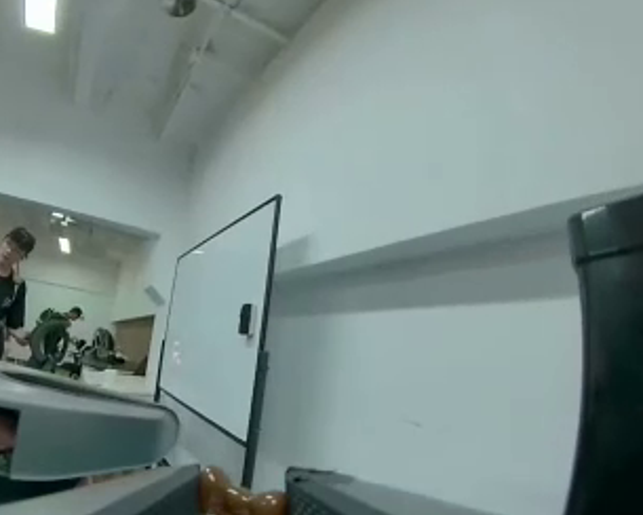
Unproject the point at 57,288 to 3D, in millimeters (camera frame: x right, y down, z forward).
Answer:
(-4463, 386, 4262)

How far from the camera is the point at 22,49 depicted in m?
1.831

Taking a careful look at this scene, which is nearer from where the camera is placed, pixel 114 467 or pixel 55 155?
pixel 114 467

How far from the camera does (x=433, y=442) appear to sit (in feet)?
2.587

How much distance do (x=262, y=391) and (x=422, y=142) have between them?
2.940 ft

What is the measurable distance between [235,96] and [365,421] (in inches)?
95.60

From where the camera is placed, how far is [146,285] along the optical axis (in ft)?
8.553

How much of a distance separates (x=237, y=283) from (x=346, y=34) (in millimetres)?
1236

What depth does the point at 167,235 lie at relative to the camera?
271.2 cm

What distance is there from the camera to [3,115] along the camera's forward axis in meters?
1.881

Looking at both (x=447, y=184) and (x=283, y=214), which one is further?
(x=283, y=214)

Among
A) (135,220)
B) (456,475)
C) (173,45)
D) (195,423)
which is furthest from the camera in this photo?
(135,220)

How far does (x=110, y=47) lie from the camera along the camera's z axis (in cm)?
198.1

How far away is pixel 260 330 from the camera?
1018mm

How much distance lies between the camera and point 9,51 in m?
1.802

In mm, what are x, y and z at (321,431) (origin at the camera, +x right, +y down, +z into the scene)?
(22, 638, 1081)

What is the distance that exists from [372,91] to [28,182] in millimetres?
2722

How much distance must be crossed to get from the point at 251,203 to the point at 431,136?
1025 millimetres

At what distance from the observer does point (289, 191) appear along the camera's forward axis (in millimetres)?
1418

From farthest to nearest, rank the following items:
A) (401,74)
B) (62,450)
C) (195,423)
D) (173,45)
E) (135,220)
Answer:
(135,220) → (173,45) → (195,423) → (401,74) → (62,450)

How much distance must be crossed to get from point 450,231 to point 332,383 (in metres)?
0.669

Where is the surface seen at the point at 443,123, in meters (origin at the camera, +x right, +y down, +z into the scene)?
(0.346, -0.372, 0.887)

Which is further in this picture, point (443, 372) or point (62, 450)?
point (443, 372)
